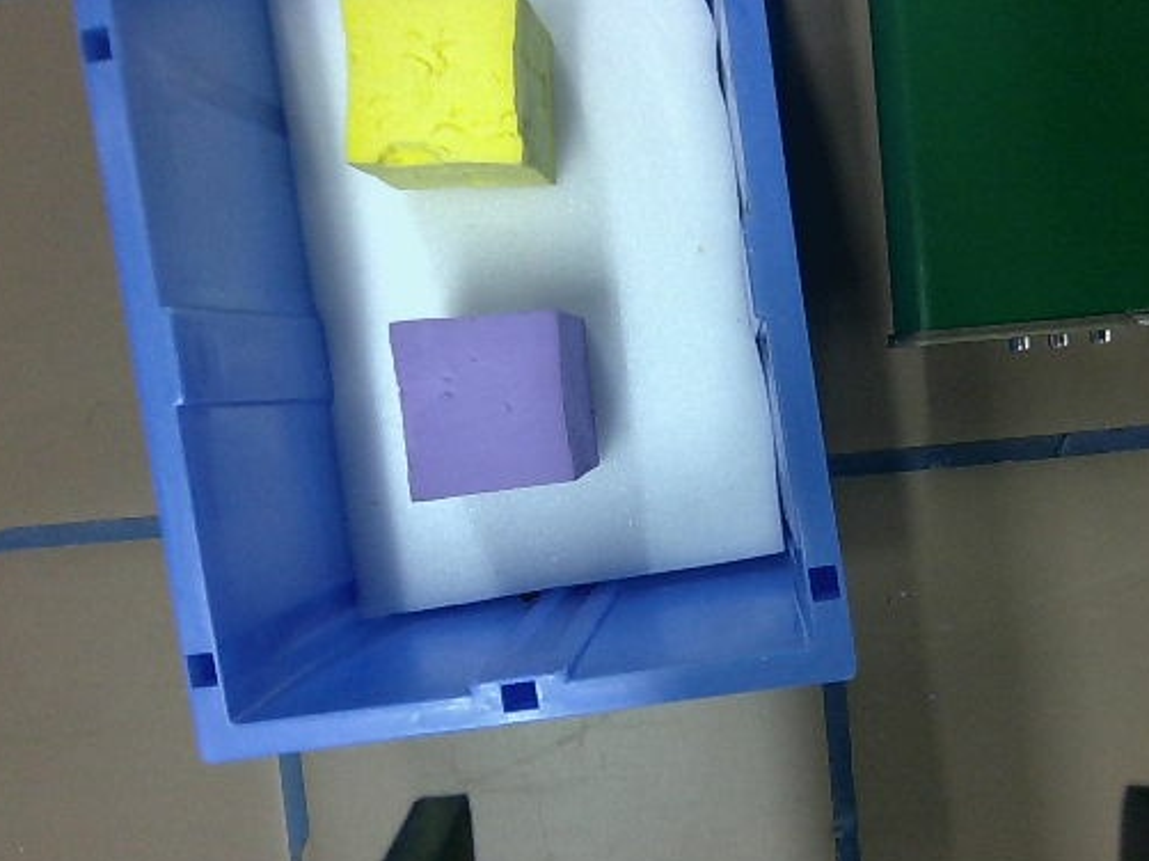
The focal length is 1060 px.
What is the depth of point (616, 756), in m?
0.461
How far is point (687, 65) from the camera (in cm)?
40.6
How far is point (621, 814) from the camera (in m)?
0.462
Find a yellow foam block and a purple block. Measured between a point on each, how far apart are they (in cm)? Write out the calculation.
Yellow foam block: pixel (449, 58), depth ≈ 35.3 cm
Purple block: pixel (495, 388), depth ≈ 35.8 cm
Gap across the image ≈ 11.0 cm
Depth gap = 35.8 - 35.3 = 0.5 cm
Distance = √(gap across the image² + depth gap²) = √(11.0² + 0.5²) = 11.0 cm
